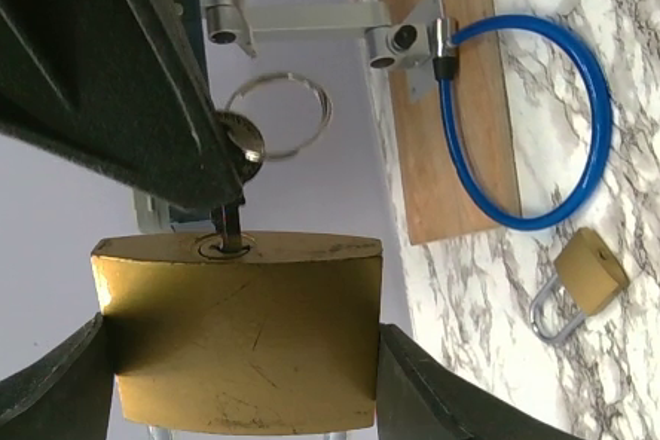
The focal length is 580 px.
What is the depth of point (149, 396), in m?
0.145
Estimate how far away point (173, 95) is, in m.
0.112
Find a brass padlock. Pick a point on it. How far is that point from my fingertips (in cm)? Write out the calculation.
Where the fingertips would meet: pixel (249, 337), depth ≈ 14.9 cm
Brass padlock: pixel (256, 342), depth ≈ 13.5 cm
Ahead = object depth - fingertip depth = 13.5 - 14.9 = -1.4 cm
Right of the fingertips ≈ 0.2 cm
Down from the fingertips ≈ -0.1 cm
Total distance = √(ahead² + right² + down²) = √((-1.4)² + 0.2² + (-0.1)²) = 1.4 cm
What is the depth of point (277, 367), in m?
0.137
